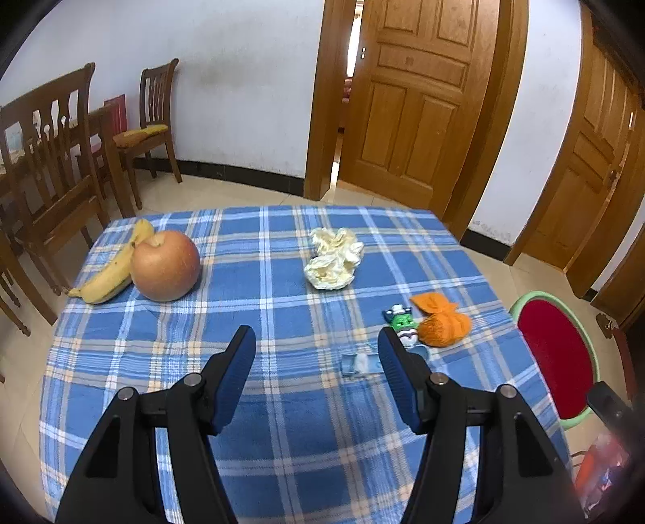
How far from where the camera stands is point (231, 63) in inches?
38.91

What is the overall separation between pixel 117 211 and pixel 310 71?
150.6 centimetres

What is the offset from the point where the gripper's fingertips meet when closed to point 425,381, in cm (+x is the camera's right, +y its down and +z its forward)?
(3.7, 0.5, -5.7)

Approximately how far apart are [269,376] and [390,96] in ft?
5.09

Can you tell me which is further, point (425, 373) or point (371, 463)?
point (371, 463)

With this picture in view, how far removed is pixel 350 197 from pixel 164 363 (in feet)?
4.96

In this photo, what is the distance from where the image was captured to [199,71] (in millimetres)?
1042

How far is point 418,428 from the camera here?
60 millimetres

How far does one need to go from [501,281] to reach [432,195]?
2.236 ft

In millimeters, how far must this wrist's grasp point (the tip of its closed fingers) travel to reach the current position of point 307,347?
84

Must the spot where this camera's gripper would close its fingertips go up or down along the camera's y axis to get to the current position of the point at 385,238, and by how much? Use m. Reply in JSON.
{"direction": "up", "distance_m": 0.073}

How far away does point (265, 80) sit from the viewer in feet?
3.41

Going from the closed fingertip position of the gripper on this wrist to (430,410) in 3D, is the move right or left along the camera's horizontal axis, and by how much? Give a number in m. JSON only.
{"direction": "right", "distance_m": 0.035}

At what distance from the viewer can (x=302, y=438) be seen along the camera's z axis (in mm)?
149

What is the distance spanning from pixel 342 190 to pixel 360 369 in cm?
154.4

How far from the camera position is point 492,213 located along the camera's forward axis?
1124 mm

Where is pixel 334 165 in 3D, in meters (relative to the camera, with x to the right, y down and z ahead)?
(0.107, -0.746, 1.731)

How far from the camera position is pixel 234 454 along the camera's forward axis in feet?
0.43

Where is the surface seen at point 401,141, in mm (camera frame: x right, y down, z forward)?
(503, -769, 1330)

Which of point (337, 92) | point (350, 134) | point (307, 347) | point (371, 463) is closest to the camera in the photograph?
point (371, 463)

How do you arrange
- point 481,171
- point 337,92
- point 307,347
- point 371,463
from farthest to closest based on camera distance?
point 337,92, point 481,171, point 307,347, point 371,463

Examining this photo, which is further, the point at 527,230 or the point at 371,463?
the point at 527,230

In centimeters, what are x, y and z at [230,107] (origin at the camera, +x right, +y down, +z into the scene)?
(-53.3, -95.2, 119.3)

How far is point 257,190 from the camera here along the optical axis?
1515mm

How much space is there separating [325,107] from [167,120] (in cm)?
103.1

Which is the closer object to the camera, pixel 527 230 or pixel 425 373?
pixel 425 373

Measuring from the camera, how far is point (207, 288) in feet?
0.78
